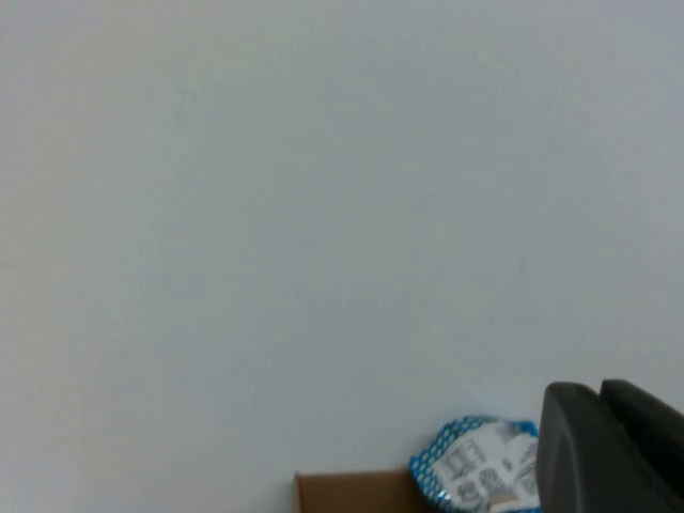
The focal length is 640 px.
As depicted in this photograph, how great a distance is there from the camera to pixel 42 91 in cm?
56.6

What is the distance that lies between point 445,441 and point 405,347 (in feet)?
0.315

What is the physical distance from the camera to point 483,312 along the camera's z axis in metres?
0.633

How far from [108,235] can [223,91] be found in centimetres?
16.8

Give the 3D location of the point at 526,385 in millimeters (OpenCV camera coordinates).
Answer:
(188, 120, 649)

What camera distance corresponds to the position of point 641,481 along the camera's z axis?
0.258 ft

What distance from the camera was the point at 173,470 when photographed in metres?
0.638

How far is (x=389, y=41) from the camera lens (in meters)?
0.580

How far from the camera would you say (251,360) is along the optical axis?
0.625 meters

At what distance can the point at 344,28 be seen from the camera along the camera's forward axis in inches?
22.68

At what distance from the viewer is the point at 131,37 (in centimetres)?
56.5

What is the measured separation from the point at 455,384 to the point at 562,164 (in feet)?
0.774

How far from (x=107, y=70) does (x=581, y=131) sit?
16.99 inches

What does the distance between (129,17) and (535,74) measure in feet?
1.193

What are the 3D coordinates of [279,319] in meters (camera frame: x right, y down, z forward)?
(-0.057, 0.051, 0.620)

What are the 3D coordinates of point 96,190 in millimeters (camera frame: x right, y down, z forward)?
(-217, -67, 584)

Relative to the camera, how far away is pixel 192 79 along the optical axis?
575 millimetres

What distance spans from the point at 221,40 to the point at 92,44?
111mm
